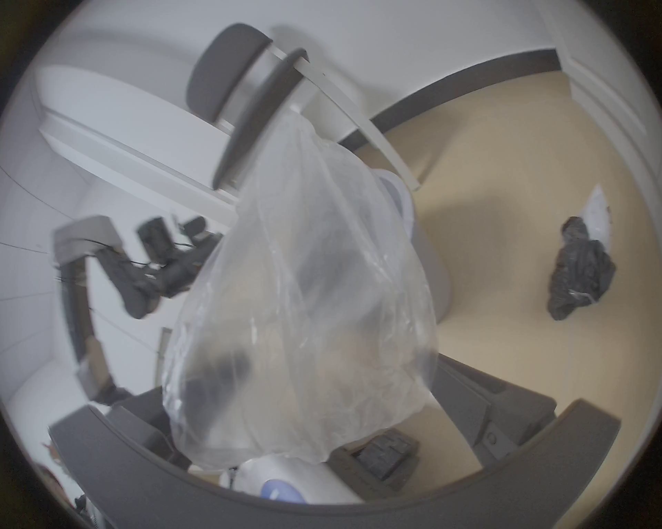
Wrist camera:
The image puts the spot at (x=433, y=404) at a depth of 0.24 meters.
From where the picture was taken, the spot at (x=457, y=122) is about 0.40 meters away.
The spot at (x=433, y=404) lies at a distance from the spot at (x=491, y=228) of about 0.35 meters.
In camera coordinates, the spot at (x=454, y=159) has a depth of 0.38 meters.
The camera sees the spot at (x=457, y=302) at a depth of 0.29 meters.
